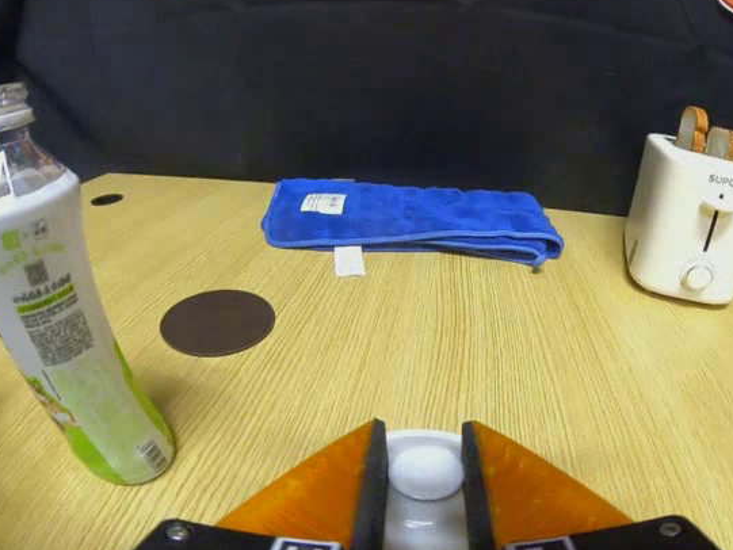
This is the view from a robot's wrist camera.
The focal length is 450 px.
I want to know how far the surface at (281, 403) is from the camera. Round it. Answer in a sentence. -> The estimated depth of the surface at (281, 403) from the camera is 28 cm.
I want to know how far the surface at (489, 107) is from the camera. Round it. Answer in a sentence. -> From the lens, the surface at (489, 107) is about 57 cm away.
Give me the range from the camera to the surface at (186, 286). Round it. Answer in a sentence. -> Looking through the camera, the surface at (186, 286) is about 42 cm away.
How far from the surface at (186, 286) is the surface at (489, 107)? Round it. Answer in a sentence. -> Measured point to point, the surface at (489, 107) and the surface at (186, 286) are 48 cm apart.
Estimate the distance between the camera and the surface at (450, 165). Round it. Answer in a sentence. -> From where the picture was taken, the surface at (450, 165) is about 64 cm away.
